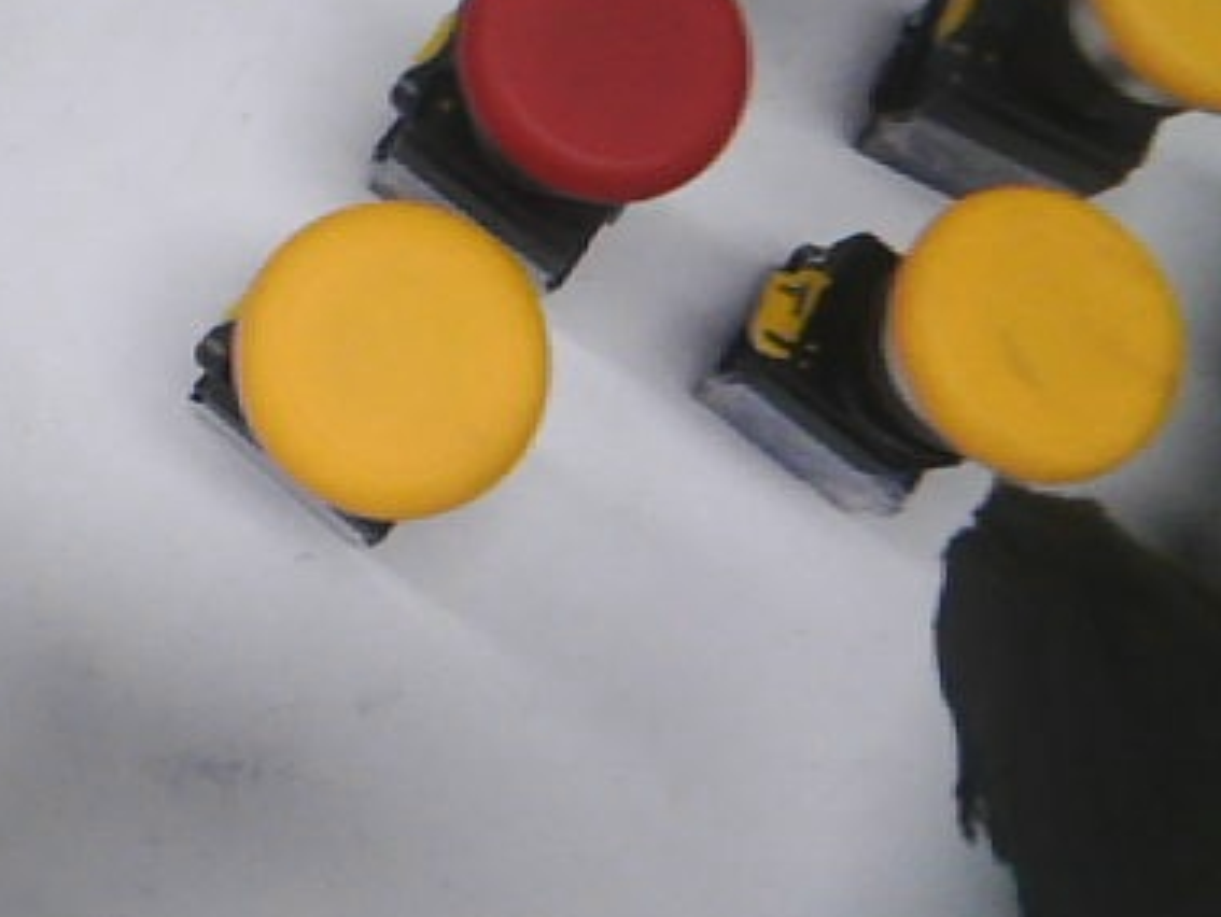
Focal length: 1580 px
Scanning the image column by column from right to left, which do you reach first, the yellow-capped button at (1032,311) or the yellow button at (392,334)?
Answer: the yellow-capped button
If the yellow-capped button at (1032,311) slid into the yellow button at (392,334), which way would the yellow button at (392,334) get knocked from the camera's view, right or left?
Answer: left
